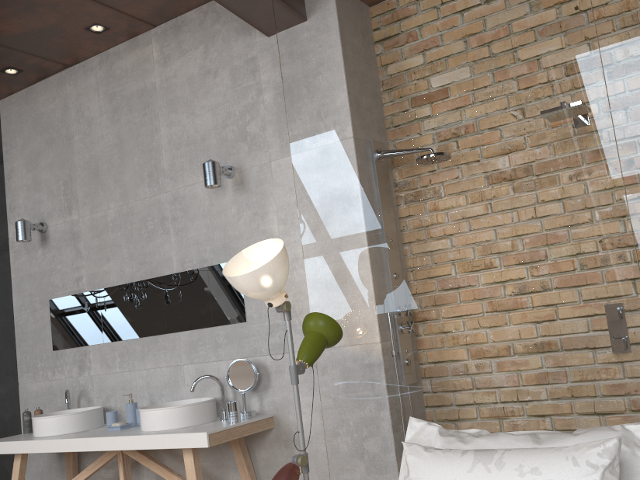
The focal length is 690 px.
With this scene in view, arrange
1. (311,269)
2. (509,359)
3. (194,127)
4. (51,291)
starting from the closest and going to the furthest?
(509,359)
(311,269)
(194,127)
(51,291)

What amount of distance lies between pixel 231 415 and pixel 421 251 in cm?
159

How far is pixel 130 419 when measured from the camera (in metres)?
4.38

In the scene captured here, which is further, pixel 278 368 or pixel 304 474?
pixel 278 368

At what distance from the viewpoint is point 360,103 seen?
9.98ft

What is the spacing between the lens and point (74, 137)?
5.12 m

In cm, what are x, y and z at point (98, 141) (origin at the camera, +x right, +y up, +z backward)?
(-157, 70, -496)

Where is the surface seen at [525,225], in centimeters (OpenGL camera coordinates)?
(79, 5, -261)

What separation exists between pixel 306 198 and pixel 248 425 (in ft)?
4.62

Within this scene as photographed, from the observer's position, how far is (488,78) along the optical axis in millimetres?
2721

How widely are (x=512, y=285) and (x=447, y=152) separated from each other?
601 mm

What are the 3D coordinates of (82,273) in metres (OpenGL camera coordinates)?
(-1.69, -0.24, -4.99)

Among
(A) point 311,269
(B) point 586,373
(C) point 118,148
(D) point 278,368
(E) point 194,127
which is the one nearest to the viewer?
(B) point 586,373

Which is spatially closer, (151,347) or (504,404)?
(504,404)

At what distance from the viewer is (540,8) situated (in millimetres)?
2618

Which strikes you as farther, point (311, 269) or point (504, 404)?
point (311, 269)

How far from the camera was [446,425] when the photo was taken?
2.75m

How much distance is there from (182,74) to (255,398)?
213 cm

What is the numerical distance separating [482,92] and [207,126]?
7.06 ft

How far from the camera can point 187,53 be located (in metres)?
4.52

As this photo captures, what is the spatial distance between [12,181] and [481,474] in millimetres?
4627

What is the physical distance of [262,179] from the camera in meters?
4.13

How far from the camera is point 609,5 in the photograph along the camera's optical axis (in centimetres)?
248
